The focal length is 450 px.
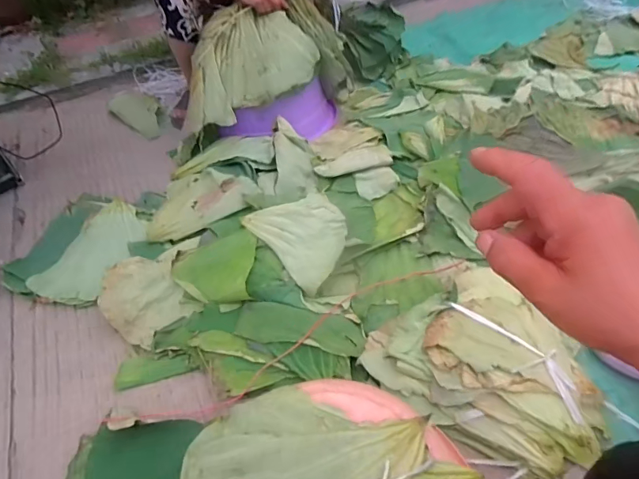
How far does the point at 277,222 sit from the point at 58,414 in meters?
0.623

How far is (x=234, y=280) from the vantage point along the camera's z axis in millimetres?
1018

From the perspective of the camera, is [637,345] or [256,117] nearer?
[637,345]

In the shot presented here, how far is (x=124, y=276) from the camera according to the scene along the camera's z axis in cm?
109.1

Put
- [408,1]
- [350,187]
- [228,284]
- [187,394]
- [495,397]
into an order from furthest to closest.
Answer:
[408,1] → [350,187] → [228,284] → [187,394] → [495,397]

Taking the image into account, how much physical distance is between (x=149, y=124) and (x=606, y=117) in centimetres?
144.7

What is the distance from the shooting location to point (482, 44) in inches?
83.53

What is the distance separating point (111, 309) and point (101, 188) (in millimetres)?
605

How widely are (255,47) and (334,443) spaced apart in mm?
1166

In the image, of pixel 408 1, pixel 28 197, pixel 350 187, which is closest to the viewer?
pixel 350 187

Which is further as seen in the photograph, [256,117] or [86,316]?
[256,117]

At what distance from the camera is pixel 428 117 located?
1.513 meters

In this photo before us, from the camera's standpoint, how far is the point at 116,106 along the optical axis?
171.7cm

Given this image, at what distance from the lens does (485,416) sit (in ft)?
2.667

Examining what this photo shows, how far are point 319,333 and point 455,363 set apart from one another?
26.3 centimetres

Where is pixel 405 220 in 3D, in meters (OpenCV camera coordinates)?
(0.215, -0.047, 1.153)

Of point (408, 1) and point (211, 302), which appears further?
point (408, 1)

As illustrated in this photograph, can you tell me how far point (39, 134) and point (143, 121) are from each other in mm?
386

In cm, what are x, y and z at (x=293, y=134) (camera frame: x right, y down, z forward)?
(-7.5, -29.2, 126.4)

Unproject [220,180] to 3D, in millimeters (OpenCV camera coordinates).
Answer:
(-271, -160, 1226)

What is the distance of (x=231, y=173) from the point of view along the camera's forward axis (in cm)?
123.7

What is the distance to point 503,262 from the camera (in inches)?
10.48

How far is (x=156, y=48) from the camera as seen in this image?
2092mm
